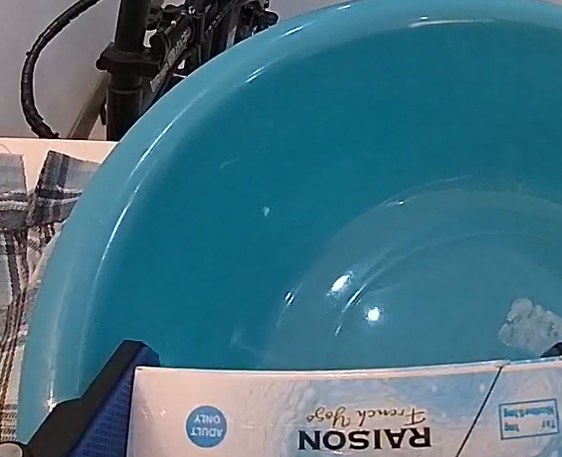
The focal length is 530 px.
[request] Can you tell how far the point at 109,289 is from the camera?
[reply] 6 inches
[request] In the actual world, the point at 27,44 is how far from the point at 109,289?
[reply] 41 inches
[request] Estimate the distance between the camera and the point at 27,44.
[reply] 38 inches
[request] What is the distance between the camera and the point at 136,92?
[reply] 25 inches
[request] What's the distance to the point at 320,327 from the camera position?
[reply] 9 inches
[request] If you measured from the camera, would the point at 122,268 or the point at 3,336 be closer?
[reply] the point at 122,268
